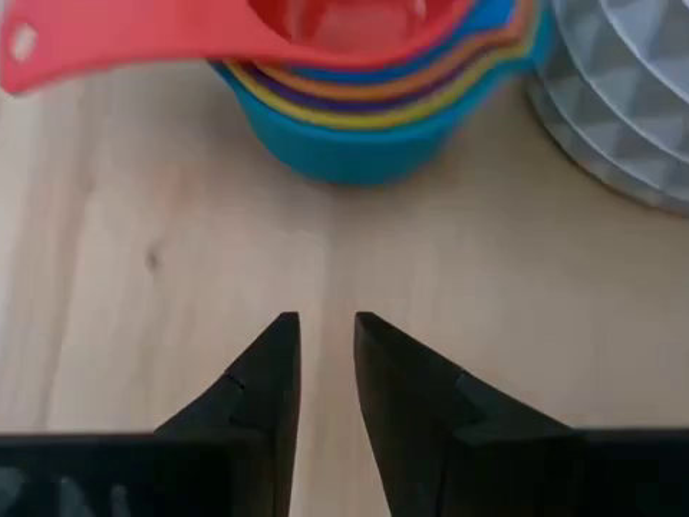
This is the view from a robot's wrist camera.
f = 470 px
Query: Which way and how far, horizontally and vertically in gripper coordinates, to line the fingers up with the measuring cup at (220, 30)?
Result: The gripper should go 0.026m left and 0.067m up.
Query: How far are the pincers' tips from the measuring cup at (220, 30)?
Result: My estimate: 0.075m.
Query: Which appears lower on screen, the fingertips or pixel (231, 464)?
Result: Pixel (231, 464) is lower in the camera image.
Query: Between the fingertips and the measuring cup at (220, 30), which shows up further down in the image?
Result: In the image, the fingertips appear further down.
